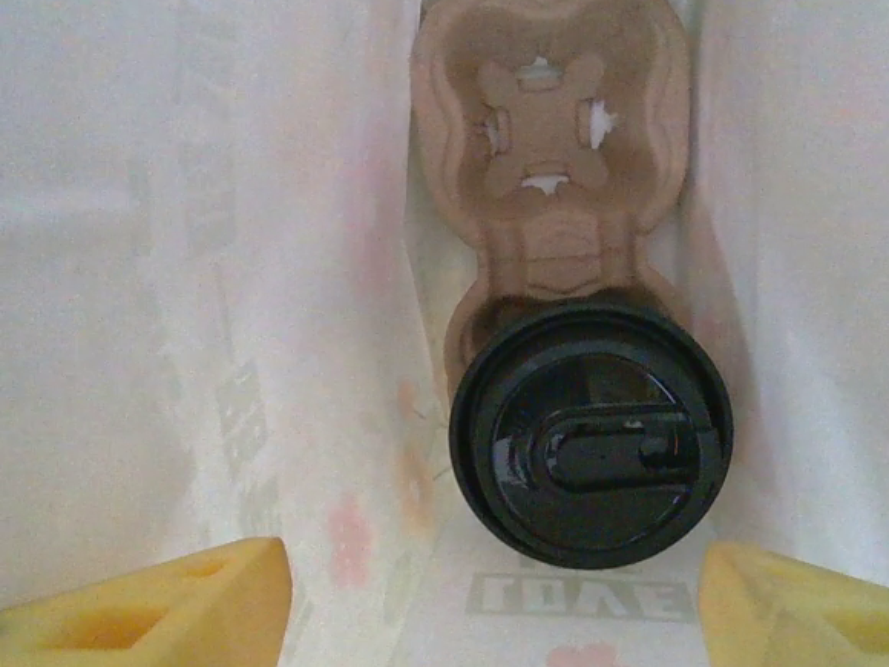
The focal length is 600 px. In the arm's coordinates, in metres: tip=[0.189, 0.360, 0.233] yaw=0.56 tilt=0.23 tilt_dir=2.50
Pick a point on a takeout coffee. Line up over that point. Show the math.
Takeout coffee: at (590, 431)
Going straight down, the gripper lands at: (520, 395)
Error right in the picture: about 0.021 m
Error up in the picture: about -0.010 m
Picture right, in the arm's axes = (cos(yaw), sin(yaw)) = (cos(0.56), sin(0.56)) = (0.847, 0.531)
Picture up, in the arm's axes = (-sin(yaw), cos(yaw)) = (-0.531, 0.847)
Move = error right * picture right + error up * picture up = 0.021 * (0.847, 0.531) + (-0.010) * (-0.531, 0.847) = (0.023, 0.003) m
Target = tip + move = (0.189, 0.360) + (0.023, 0.003) = (0.212, 0.363) m
Distance to move = sqrt(0.023^2 + 0.003^2) = 0.023 m
Already lined up (within 0.02 m)? 0.023 >= 0.02, so no
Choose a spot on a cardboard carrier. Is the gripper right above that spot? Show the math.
Cardboard carrier: at (544, 124)
Going straight down, the gripper lands at: (520, 395)
Error right in the picture: about 0.005 m
Error up in the picture: about 0.090 m
Picture right, in the arm's axes = (cos(yaw), sin(yaw)) = (cos(0.56), sin(0.56)) = (0.847, 0.531)
Picture up, in the arm's axes = (-sin(yaw), cos(yaw)) = (-0.531, 0.847)
Move = error right * picture right + error up * picture up = 0.005 * (0.847, 0.531) + 0.090 * (-0.531, 0.847) = (-0.044, 0.079) m
Target = tip + move = (0.189, 0.360) + (-0.044, 0.079) = (0.145, 0.439) m
Distance to move = sqrt((-0.044)^2 + 0.079^2) = 0.090 m
Lined up (within 0.02 m)? 0.090 >= 0.02, so no
